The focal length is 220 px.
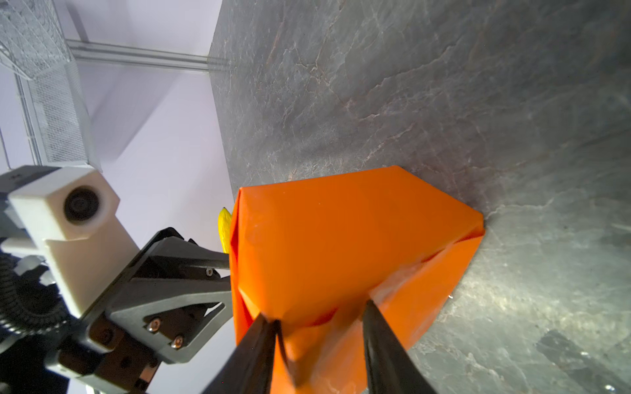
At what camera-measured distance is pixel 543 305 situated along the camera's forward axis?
122mm

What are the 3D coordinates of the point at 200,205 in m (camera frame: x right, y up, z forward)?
(-0.359, -0.043, 0.668)

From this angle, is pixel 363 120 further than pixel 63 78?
No

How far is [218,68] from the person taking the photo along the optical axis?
573mm

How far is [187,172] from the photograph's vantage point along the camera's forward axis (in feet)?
2.15

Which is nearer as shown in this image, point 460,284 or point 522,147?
point 522,147

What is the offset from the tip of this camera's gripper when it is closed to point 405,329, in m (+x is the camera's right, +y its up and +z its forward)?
(0.055, -0.031, 0.044)

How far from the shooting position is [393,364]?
0.205 ft

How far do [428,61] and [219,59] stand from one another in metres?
0.56

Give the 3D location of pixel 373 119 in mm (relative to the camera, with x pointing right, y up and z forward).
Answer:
(47, 58, 195)

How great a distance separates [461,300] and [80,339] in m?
0.24

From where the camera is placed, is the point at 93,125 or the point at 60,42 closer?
the point at 60,42

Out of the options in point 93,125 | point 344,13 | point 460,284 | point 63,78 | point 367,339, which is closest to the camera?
point 367,339

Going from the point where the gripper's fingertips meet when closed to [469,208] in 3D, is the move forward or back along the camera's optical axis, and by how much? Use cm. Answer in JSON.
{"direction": "forward", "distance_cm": 4.8}

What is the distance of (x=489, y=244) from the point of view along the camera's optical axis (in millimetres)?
138

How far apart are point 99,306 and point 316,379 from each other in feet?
0.45

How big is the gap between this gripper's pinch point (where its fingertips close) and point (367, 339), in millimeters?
23

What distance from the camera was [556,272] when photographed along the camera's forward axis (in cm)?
11.5

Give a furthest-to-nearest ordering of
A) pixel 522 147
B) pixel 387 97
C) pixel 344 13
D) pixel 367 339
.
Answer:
pixel 344 13 > pixel 387 97 > pixel 522 147 > pixel 367 339

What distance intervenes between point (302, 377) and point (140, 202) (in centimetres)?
70.8

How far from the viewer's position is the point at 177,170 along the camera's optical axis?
2.112ft

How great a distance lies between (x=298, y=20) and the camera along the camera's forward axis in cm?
25.8

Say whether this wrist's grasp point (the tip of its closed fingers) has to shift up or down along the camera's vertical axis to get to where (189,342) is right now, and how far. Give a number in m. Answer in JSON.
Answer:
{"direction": "down", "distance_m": 0.049}

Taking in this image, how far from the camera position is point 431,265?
108 millimetres

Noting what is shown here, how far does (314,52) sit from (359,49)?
7.0cm

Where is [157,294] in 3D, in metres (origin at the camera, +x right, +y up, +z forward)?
(-0.101, -0.061, 0.137)

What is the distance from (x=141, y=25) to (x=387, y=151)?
26.64 inches
